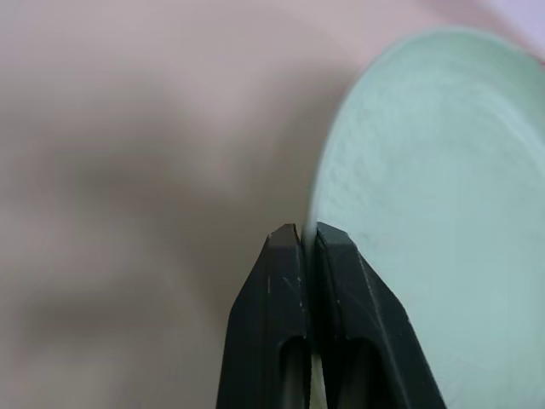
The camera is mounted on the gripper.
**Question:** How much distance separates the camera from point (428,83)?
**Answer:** 14.6 centimetres.

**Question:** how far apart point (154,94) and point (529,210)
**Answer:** Roughly 19.3 centimetres in a straight line.

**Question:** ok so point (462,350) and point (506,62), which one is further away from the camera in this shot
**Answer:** Point (506,62) is farther.

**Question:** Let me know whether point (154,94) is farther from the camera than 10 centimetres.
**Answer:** Yes

